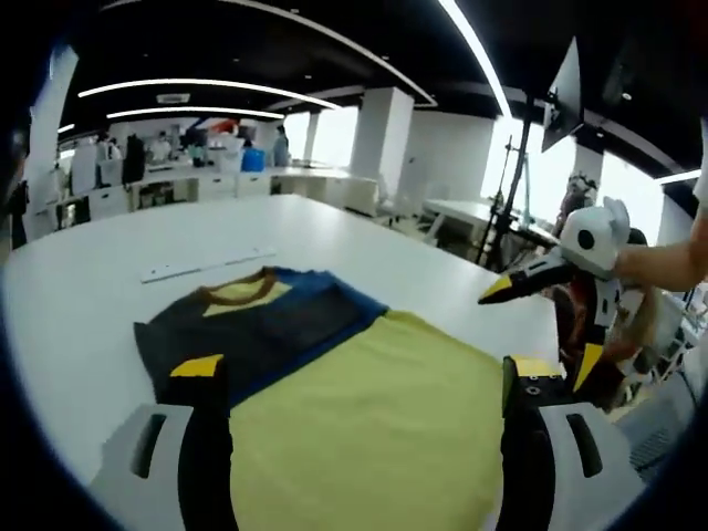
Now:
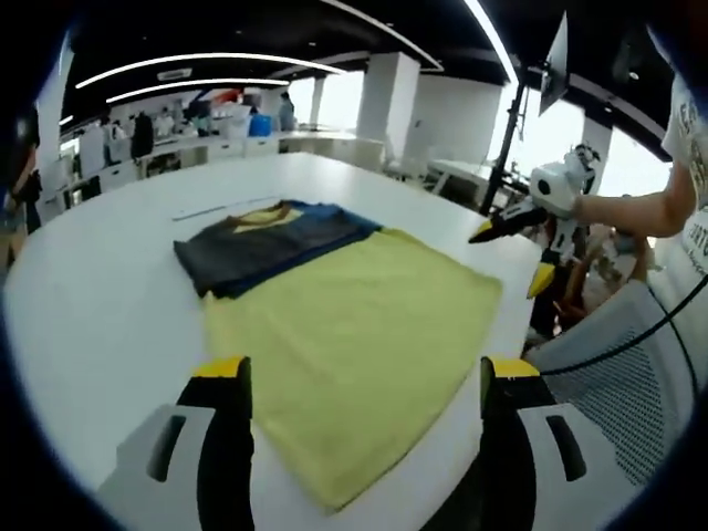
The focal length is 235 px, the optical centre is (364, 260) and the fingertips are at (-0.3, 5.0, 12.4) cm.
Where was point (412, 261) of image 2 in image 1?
[426, 359]
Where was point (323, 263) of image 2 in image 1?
[319, 371]
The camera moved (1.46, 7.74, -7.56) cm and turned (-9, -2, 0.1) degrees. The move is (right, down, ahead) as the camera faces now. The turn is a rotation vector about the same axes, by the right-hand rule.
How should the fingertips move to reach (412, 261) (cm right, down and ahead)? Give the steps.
In image 1: (426, 359)
Lens distortion: too large to triangulate
Depth by eye ~ 35.7 cm
Right of the camera = (x - centre x) * depth / focal length = (412 - 364) * 35.7 / 235 = 7.3 cm
Down from the camera = (y - centre y) * depth / focal length = (261 - 260) * 35.7 / 235 = 0.2 cm
From the fingertips = (right, down, depth) - fingertips = (7.3, 0.2, 35.7) - (-0.3, 5.0, 12.4) = (7.6, -4.8, 23.3) cm
Would closing now pinch that exact spot? no
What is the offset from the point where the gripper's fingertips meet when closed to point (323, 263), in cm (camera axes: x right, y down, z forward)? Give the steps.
In image 1: (319, 371)
Lens distortion: too large to triangulate
Depth by eye ~ 31.4 cm
Right of the camera = (x - centre x) * depth / focal length = (323 - 364) * 31.4 / 235 = -5.5 cm
Down from the camera = (y - centre y) * depth / focal length = (263 - 260) * 31.4 / 235 = 0.4 cm
From the fingertips = (right, down, depth) - fingertips = (-5.5, 0.4, 31.4) - (-0.3, 5.0, 12.4) = (-5.2, -4.6, 19.0) cm
Would closing now pinch that exact spot? no
